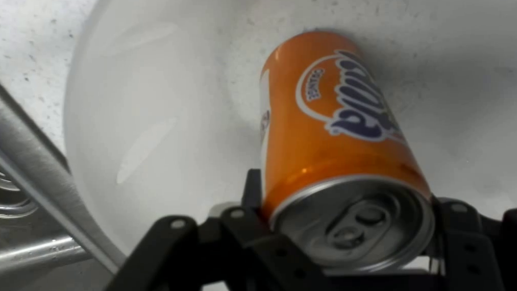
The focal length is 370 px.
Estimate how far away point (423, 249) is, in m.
0.134
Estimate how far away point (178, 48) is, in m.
0.184
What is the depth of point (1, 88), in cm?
20.9
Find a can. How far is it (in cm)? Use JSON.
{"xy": [346, 191], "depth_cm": 11.8}
